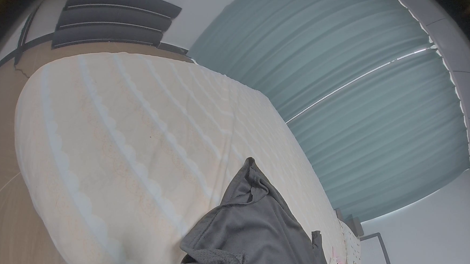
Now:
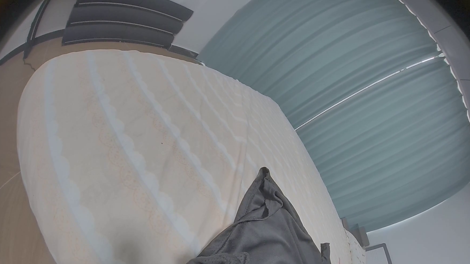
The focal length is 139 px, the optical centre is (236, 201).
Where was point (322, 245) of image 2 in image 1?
[313, 233]
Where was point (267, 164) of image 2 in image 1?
[254, 155]
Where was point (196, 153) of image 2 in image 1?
[182, 145]
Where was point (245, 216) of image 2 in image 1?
[230, 201]
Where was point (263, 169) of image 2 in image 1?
[249, 159]
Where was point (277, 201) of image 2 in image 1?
[263, 188]
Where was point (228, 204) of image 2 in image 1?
[213, 190]
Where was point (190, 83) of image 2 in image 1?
[177, 80]
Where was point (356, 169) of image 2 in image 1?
[348, 160]
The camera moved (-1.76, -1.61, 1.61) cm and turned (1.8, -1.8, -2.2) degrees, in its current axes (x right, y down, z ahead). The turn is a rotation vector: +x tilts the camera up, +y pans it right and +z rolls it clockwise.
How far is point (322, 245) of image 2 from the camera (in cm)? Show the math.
Same point in image 1: (313, 233)
Lens distortion: too large to triangulate
Depth ~ 47.2 cm
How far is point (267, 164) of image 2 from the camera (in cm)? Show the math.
Same point in image 1: (254, 155)
Lens distortion: small
Without the rotation = (254, 155) rotated by (-1.8, 1.8, 2.2) degrees = (260, 160)
Parallax in x = 260 - 267 = -7 px, too small to triangulate
Depth ~ 36.9 cm
